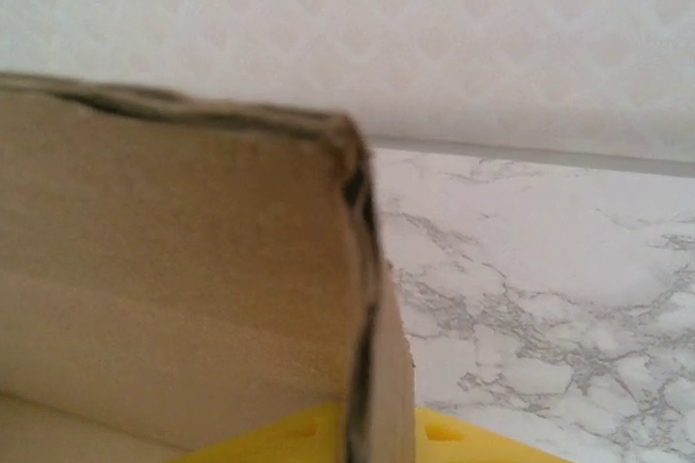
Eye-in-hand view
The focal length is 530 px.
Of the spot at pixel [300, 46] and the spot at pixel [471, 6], the spot at pixel [471, 6] is higher.
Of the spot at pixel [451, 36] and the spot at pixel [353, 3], the spot at pixel [451, 36] is lower.
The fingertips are 21 cm off the table.
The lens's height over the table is 31 cm.
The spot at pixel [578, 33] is 10 cm above the table.
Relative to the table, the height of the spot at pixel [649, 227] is 0 cm.
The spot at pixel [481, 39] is 9 cm above the table.
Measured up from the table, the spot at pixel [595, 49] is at 9 cm.
